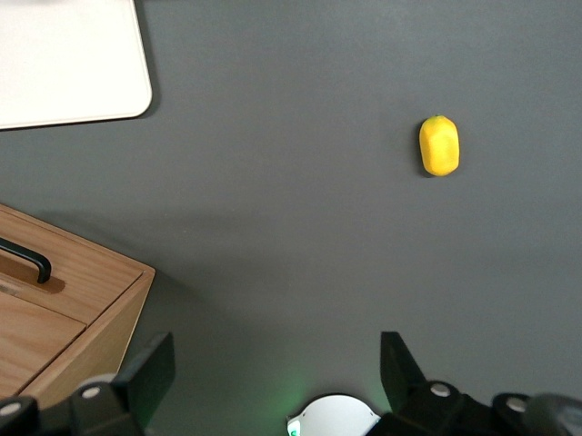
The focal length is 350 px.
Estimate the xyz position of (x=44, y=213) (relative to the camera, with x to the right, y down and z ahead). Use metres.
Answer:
(-0.394, -0.009, 0.544)

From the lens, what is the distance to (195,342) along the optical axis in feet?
2.016

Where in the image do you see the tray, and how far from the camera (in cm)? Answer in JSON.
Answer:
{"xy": [73, 64], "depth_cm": 47.4}

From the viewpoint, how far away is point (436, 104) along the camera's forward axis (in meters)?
0.483

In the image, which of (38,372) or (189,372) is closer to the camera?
(38,372)

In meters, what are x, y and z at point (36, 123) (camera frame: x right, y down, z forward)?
(-0.371, -0.137, 0.498)

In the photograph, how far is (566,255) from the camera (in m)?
0.552

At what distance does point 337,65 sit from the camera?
18.49 inches

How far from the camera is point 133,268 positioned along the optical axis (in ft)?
1.786

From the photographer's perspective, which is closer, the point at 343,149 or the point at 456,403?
the point at 456,403

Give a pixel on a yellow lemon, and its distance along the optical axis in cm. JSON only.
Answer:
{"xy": [439, 146], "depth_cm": 45.7}

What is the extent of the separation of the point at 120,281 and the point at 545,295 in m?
0.672

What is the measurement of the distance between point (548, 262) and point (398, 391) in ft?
1.911

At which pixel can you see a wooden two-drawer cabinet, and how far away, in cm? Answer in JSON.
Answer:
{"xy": [55, 310], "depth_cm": 40.6}

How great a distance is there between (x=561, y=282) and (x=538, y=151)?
0.229 meters

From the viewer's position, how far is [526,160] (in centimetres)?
50.5

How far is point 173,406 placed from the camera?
2.168 ft

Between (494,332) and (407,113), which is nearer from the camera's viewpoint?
(407,113)

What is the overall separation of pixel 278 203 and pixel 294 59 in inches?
7.96

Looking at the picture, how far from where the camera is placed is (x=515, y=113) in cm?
48.5
